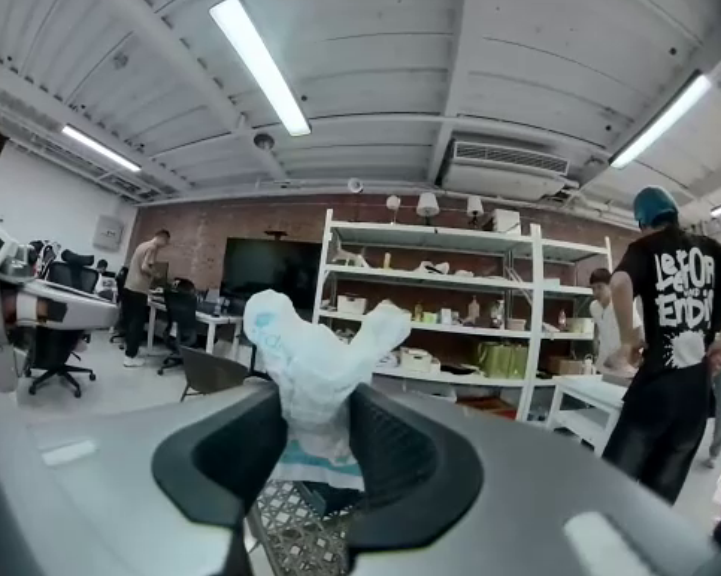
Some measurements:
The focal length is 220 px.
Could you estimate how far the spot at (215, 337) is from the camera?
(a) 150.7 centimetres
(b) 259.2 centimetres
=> b
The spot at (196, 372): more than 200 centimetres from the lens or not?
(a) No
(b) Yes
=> a
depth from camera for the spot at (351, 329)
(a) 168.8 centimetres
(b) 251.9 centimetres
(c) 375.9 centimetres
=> b
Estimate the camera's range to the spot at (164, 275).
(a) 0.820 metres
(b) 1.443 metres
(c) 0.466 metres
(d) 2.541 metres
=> d
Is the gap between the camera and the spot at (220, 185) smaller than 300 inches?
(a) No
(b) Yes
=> b
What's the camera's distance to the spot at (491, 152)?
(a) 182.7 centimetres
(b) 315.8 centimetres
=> a
